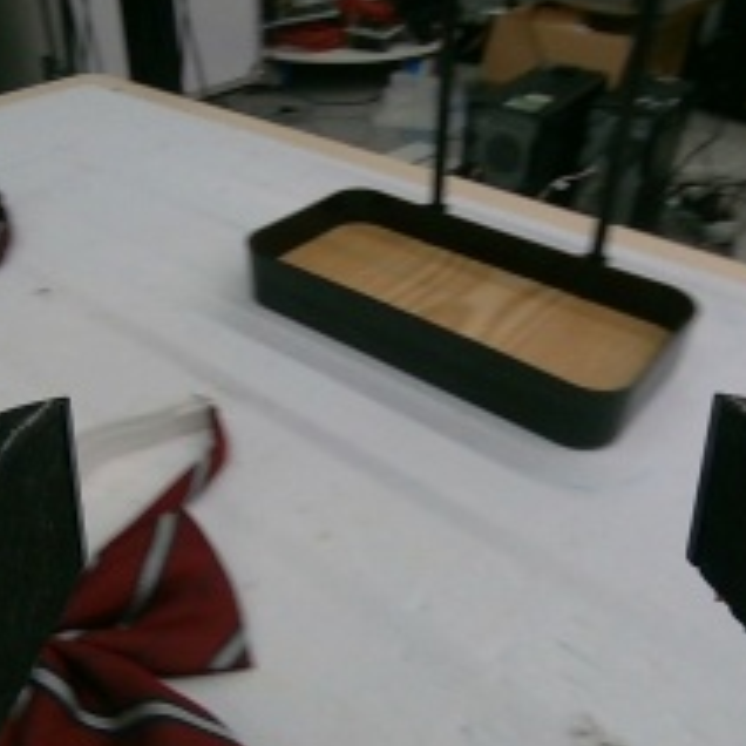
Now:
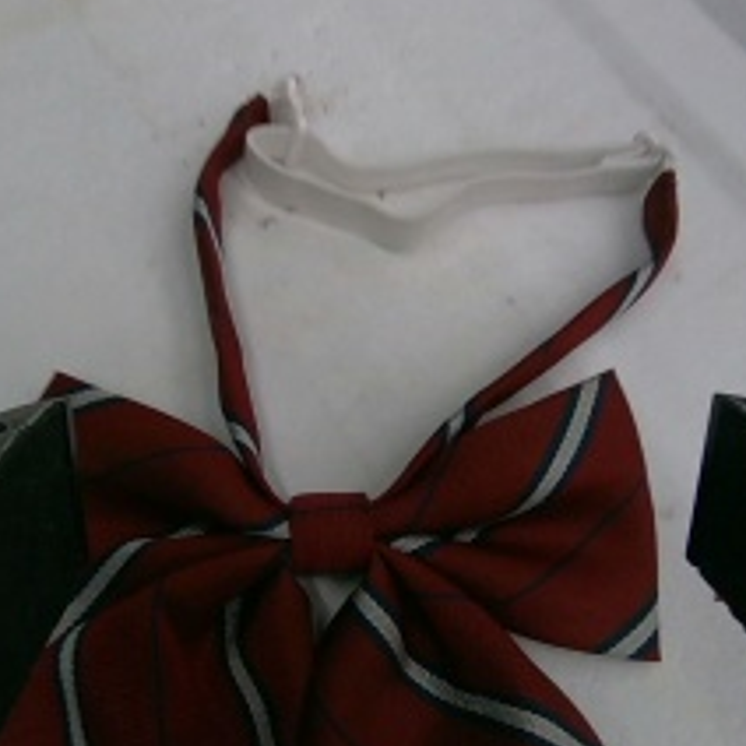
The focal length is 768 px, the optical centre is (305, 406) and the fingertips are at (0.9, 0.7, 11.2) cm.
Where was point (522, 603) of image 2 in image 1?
[151, 651]
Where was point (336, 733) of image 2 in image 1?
out of view
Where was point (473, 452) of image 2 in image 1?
[98, 574]
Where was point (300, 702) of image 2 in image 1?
out of view
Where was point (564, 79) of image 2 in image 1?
[155, 380]
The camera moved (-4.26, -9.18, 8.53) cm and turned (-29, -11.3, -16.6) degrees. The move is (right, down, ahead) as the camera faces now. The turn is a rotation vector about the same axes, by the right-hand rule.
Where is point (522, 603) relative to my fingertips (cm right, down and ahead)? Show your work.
Match in image 1: (151, 651)
Lens distortion: small
Without the rotation = (151, 651) rotated by (29, 11.3, 16.6) degrees = (302, 225)
Shift in y = 225 - 603 = -378 px
Pixels from centre = 225 - 406 = -181 px
Depth = (focal length * move down - pixels from centre * move ahead) / shift = (768 * (-9.18) - (-181) * 8.53) / (-378) = (-7050.24 - (-1543.93)) / (-378) = -5506.31 / (-378) = 14.6 cm
Right of the camera = (x - centre x) * depth / focal length = (522 - 305) * 14.6 / 768 = 4.1 cm
Down from the camera = (y - centre y) * depth / focal length = (603 - 406) * 14.6 / 768 = 3.7 cm
Offset = (right, down, depth) - fingertips = (4.1, 3.7, 14.6) - (0.9, 0.7, 11.2) = (3.2, 3.0, 3.4) cm
Between the fingers? no
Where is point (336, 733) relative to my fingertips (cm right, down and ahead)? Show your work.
Match in image 1: out of view, so can't triangulate
Depth by eye ~ 13.7 cm
Right of the camera = (x - centre x) * depth / focal length = (336 - 305) * 13.7 / 768 = 0.6 cm
Down from the camera = (y - centre y) * depth / focal length = (733 - 406) * 13.7 / 768 = 5.8 cm
Offset = (right, down, depth) - fingertips = (0.6, 5.8, 13.7) - (0.9, 0.7, 11.2) = (-0.3, 5.1, 2.5) cm
Between the fingers? no
